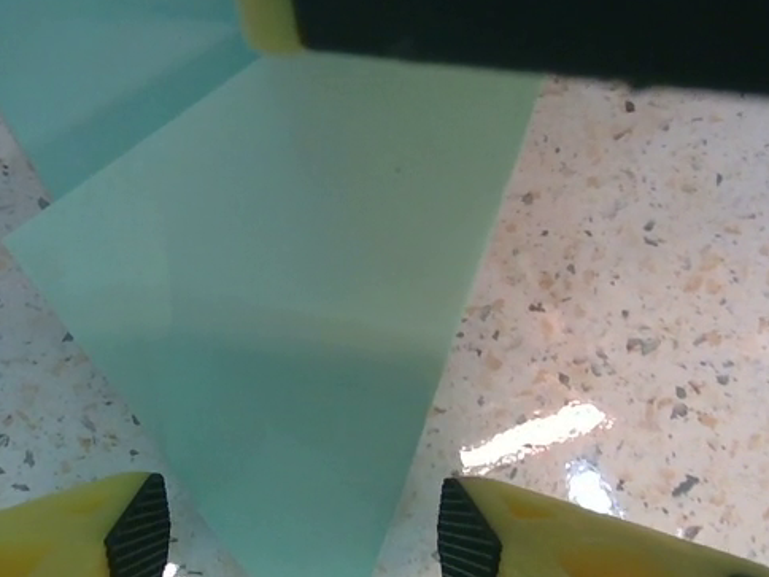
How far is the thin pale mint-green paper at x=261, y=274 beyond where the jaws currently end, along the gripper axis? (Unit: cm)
~3.3 centimeters
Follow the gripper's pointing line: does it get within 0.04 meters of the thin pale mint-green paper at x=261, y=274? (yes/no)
yes
